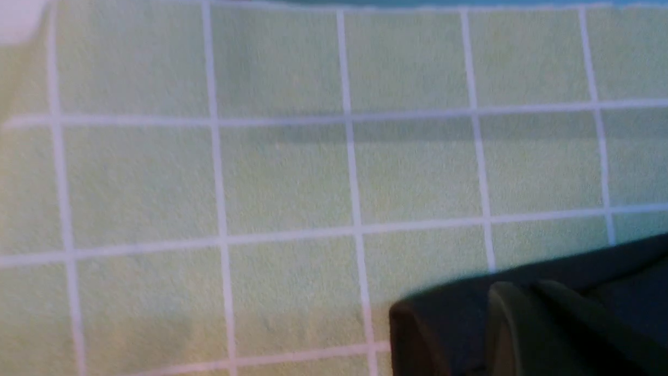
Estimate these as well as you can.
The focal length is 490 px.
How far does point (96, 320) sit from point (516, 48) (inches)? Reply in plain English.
A straight line from point (516, 48) to point (96, 320) would be 6.9in long.
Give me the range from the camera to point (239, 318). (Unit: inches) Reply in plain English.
The distance from the camera to point (239, 318) is 6.6in.
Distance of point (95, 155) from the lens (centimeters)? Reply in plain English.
Point (95, 155) sits 15.8cm from the camera.
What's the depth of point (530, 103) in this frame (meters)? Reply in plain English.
The camera is separated from point (530, 103) by 0.186m.
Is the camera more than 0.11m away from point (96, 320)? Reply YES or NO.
YES
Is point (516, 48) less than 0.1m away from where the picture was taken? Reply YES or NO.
NO
